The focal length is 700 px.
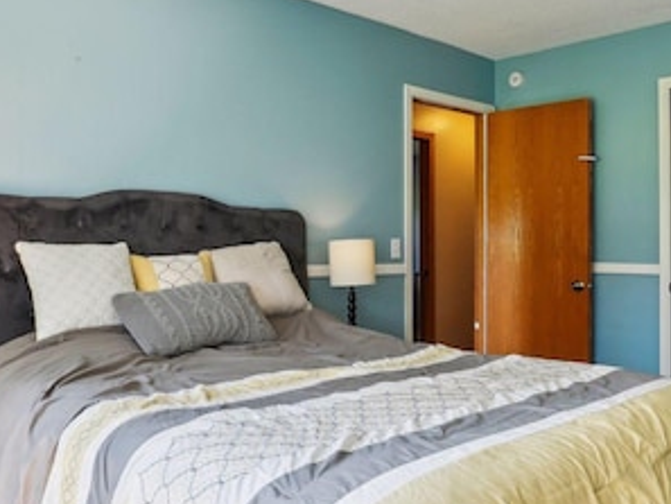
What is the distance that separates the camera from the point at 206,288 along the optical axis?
109 inches

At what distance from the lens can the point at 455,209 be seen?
6113 mm

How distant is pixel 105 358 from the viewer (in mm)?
2336

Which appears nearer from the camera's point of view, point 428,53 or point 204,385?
point 204,385

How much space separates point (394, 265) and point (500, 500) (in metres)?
3.02

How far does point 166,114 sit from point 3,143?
2.37 feet

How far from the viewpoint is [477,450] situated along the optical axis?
4.81 feet

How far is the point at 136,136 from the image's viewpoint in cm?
317

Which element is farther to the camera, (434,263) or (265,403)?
(434,263)

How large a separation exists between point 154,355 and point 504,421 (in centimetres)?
129

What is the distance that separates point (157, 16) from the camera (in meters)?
3.23

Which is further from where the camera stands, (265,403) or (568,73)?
(568,73)

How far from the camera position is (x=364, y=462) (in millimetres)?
1377

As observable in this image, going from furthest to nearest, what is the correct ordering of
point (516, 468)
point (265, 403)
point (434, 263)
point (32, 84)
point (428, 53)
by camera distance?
point (434, 263)
point (428, 53)
point (32, 84)
point (265, 403)
point (516, 468)

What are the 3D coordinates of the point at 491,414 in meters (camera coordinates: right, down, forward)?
(0.40, 0.42, 1.76)

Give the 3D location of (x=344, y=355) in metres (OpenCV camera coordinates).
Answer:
(0.04, 0.39, 2.60)

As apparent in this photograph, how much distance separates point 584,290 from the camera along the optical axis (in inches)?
170

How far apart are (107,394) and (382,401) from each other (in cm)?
76

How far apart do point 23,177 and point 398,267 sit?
2.23 meters

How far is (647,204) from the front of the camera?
13.7 ft

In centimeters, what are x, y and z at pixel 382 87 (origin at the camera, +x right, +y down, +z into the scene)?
(30, -99, 421)

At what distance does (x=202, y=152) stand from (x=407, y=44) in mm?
1675

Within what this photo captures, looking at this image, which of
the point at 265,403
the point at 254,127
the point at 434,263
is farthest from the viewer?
the point at 434,263
